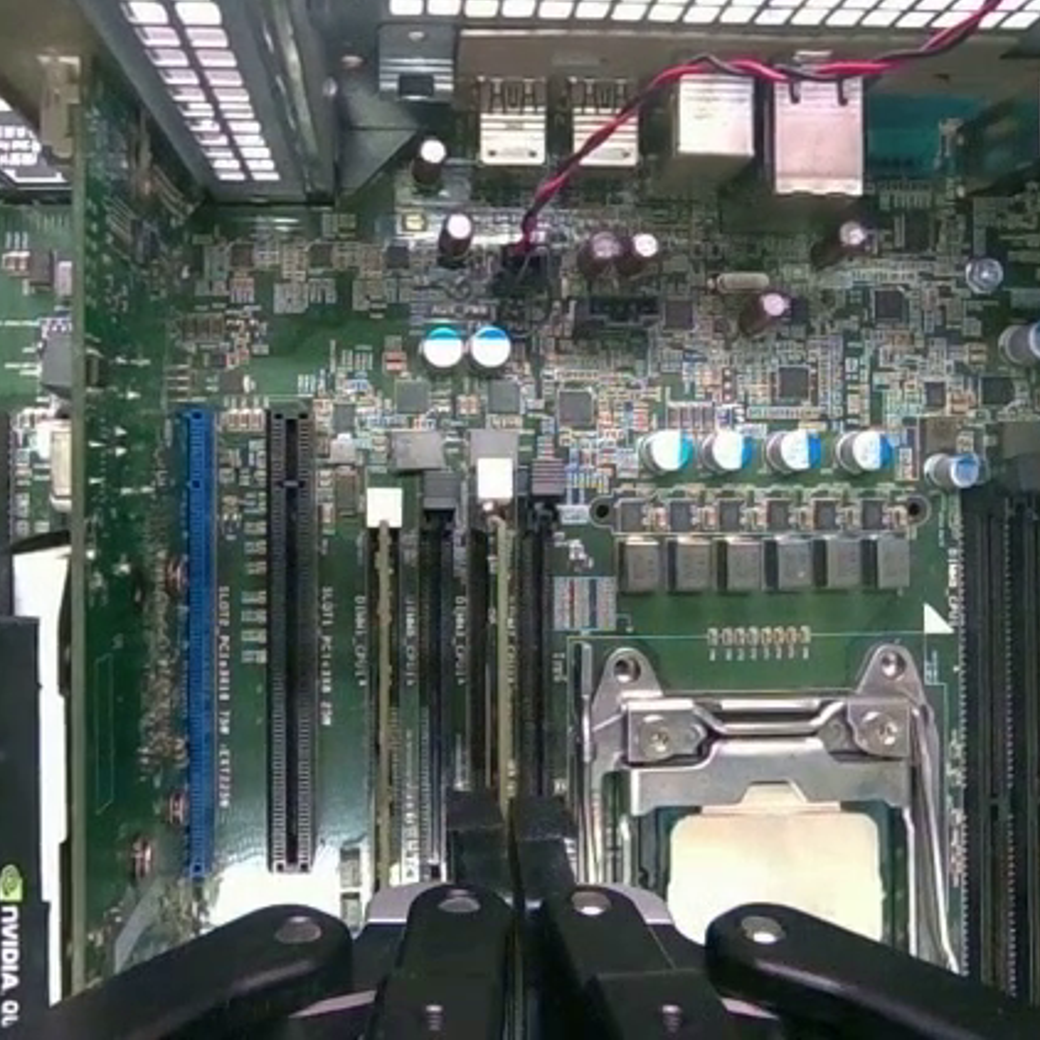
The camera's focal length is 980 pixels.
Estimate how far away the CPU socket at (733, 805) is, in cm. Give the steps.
True size ≈ 7.4 cm
Opposite edges: (582, 807), (942, 804)
Apparent size = √((942 - 582)² + (807 - 804)²) = 360 px
Depth = focal length × true size / apparent size = 980 × 7.4 / 360 = 20.1 cm
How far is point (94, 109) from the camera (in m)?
0.13
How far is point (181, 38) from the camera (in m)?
0.13
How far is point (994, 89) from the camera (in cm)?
18.8
